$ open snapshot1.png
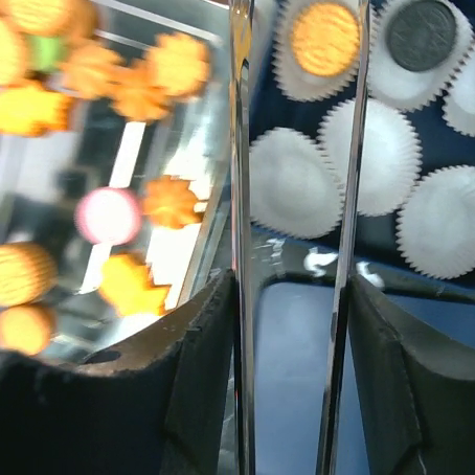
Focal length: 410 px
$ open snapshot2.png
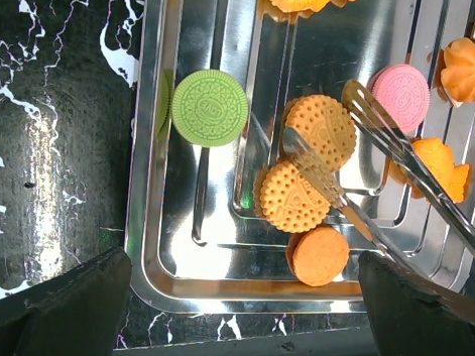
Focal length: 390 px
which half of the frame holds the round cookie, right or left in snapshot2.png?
Right.
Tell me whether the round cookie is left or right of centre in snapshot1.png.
Right.
